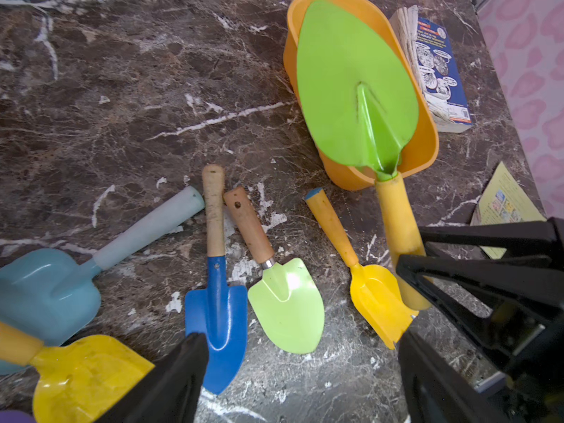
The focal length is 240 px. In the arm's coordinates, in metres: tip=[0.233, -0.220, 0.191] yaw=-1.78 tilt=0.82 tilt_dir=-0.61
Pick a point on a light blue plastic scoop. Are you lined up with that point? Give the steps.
Light blue plastic scoop: at (37, 293)
Going straight down, the gripper lands at: (239, 305)
Error right in the image ≈ -0.166 m
Error up in the image ≈ 0.014 m
Image right, in the arm's axes = (cos(yaw), sin(yaw)) = (cos(-1.78), sin(-1.78)) = (-0.208, -0.978)
Image up, in the arm's axes = (-sin(yaw), cos(yaw)) = (0.978, -0.208)
Move = error right * image right + error up * image up = -0.166 * (-0.208, -0.978) + 0.014 * (0.978, -0.208) = (0.048, 0.159) m
Target = tip + move = (0.233, -0.220) + (0.048, 0.159) = (0.281, -0.061) m
Distance to move = sqrt(0.048^2 + 0.159^2) = 0.166 m
Lined up (within 0.02 m)? 0.166 >= 0.02, so no
